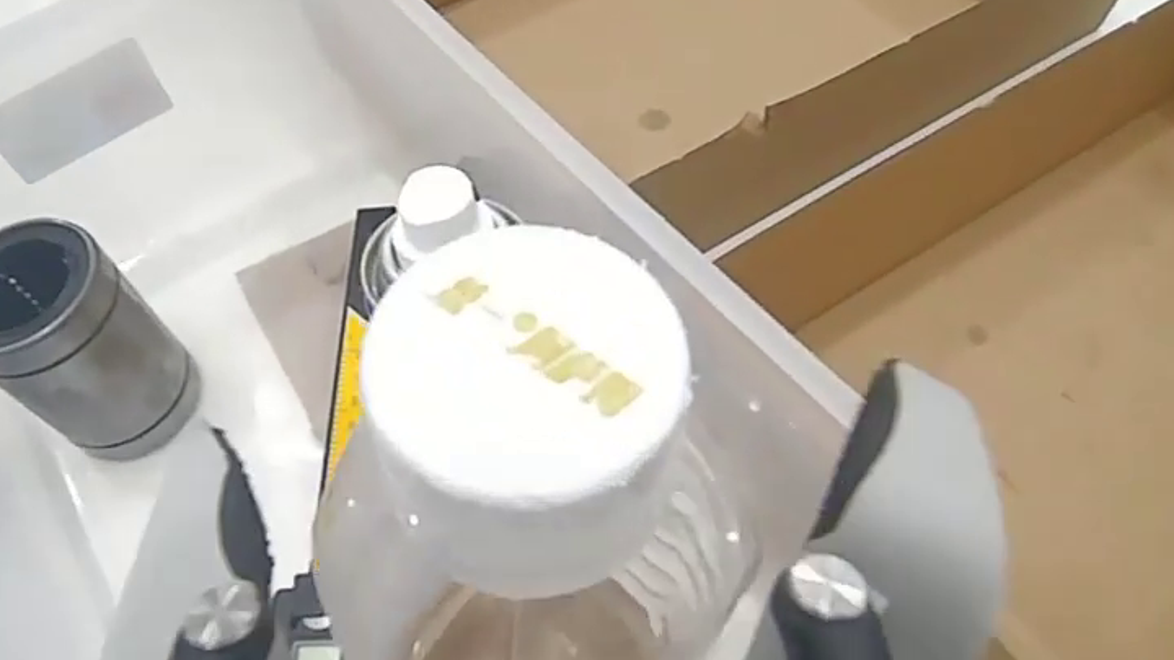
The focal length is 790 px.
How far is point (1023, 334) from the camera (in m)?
0.28
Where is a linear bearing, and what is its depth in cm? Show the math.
Location: (64, 334)
Edges: (20, 403), (123, 277)
Size in pixels = sqrt((123 - 20)**2 + (403 - 277)**2) = 163 px
True size ~ 5.0 cm
Distance from the camera = focal length * true size / size in pixels = 790 * 5.0 / 163 = 24.2 cm
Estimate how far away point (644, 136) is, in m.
0.34
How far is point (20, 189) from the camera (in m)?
0.29
